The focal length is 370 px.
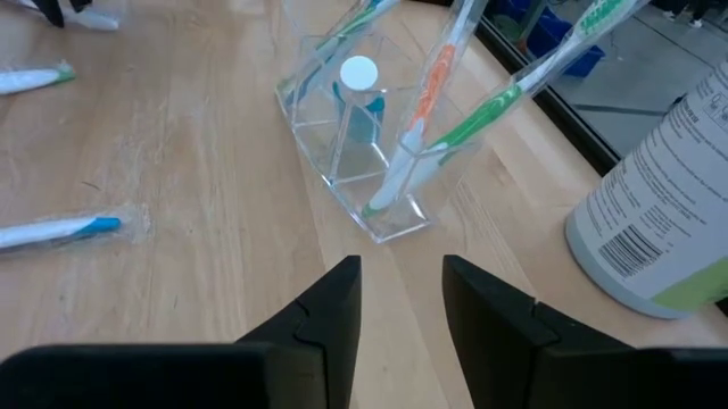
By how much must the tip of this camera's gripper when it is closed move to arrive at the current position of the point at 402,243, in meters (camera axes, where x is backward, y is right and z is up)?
(-0.140, 0.014, -0.006)

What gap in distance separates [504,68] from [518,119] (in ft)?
0.399

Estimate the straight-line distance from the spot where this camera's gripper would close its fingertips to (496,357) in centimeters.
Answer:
4.2

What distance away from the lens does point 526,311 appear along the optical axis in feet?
0.227

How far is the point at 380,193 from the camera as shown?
240mm

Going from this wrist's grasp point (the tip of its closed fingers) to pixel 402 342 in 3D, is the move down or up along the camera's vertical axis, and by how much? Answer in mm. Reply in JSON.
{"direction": "down", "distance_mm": 56}

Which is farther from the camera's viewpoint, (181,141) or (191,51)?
(191,51)

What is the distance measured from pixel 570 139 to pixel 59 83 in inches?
18.50

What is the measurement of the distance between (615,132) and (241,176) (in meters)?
2.736

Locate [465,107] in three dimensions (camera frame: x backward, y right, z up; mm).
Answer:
(-391, 107, 107)

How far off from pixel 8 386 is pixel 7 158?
0.260 meters

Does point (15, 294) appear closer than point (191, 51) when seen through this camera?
Yes

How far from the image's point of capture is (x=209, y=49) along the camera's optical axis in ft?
1.140

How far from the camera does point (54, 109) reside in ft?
0.826

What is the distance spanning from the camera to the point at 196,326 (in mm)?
181

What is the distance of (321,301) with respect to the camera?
74 mm

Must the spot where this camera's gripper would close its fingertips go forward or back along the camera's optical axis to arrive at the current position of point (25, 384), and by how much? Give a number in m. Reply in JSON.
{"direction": "back", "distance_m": 0.074}

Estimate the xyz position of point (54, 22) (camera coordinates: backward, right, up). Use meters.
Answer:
(-0.309, -0.264, 0.157)

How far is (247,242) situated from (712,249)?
26.8 cm

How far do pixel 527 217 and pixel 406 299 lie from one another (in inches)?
5.51

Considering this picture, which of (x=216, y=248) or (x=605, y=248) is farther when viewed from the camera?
(x=605, y=248)

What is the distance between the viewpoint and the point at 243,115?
29.6 cm

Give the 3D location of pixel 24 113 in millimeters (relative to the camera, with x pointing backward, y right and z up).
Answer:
(-244, -229, 63)

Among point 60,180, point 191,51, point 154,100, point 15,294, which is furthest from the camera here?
point 191,51

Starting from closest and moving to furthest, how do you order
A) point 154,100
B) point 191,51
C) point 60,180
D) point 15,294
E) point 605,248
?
point 15,294
point 60,180
point 605,248
point 154,100
point 191,51

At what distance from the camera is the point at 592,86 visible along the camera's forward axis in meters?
2.753

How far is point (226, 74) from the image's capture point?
1.076ft
